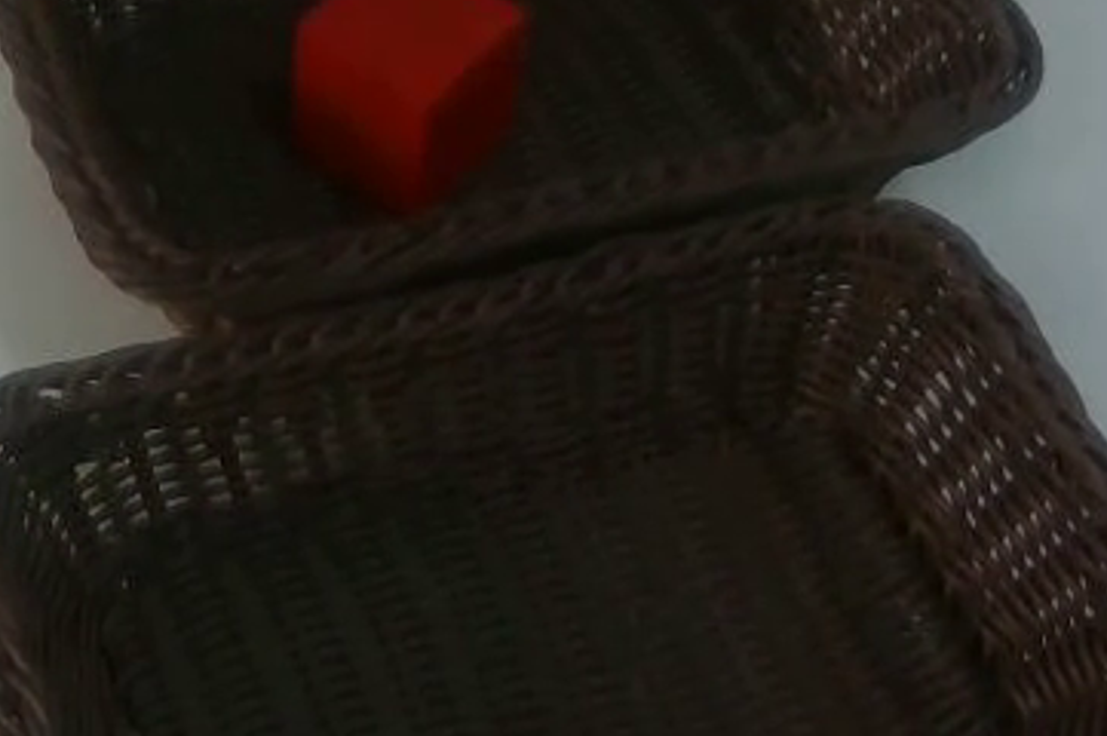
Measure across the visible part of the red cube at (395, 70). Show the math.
Physical span ~ 7.3 cm
Opposite edges: (307, 16), (502, 137)
Span in the image = sqrt((502 - 307)**2 + (137 - 16)**2) = 229 px
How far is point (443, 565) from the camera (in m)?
0.52
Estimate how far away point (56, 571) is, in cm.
49.5
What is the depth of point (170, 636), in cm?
50.3
